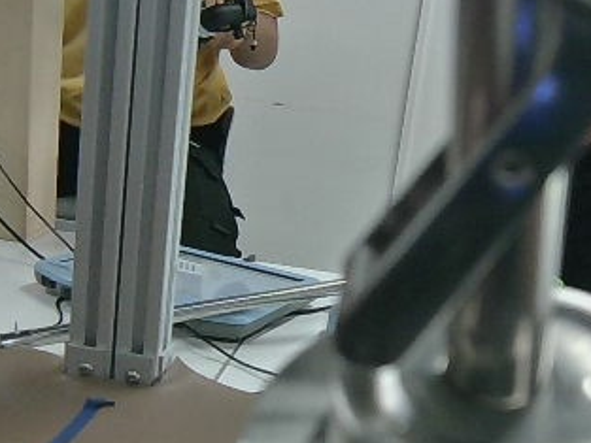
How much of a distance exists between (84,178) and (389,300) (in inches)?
18.32

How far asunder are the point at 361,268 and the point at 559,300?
4.8 centimetres

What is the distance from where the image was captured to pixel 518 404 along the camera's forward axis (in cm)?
14.0

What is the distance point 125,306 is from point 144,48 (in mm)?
167

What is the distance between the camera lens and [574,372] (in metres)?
0.146

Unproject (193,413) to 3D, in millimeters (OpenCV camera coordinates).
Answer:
(-66, 126, 575)

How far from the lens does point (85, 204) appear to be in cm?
57.9

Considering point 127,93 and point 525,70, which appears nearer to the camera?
point 525,70

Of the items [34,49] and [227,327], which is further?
[34,49]

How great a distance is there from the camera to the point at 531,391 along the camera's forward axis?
141mm

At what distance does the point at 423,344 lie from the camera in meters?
0.147

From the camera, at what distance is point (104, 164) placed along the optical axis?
57.1 centimetres

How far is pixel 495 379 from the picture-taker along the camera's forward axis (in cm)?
14.0

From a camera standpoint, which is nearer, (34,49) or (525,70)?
(525,70)

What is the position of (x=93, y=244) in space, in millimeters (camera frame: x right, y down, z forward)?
(-130, 15, 584)

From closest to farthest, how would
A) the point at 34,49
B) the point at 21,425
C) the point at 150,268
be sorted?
the point at 21,425 → the point at 150,268 → the point at 34,49

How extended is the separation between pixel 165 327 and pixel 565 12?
0.510 meters

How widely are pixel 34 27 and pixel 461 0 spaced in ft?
3.920

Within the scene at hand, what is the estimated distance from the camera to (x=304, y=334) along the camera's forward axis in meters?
1.027

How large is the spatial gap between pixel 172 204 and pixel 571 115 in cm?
47.3

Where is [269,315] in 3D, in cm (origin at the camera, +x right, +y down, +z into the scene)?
(-3.1, 11.0, 102.3)

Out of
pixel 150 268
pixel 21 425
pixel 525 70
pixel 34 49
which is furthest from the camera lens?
pixel 34 49

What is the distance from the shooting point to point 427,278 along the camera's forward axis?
133mm
